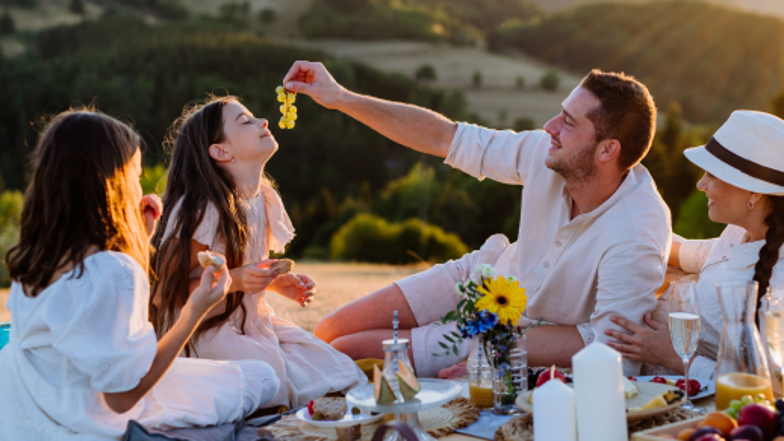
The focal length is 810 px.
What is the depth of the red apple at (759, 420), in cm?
223.6
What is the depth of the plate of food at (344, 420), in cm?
285.5
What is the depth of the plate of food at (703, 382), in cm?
297.9
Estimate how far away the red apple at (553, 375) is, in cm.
280.5
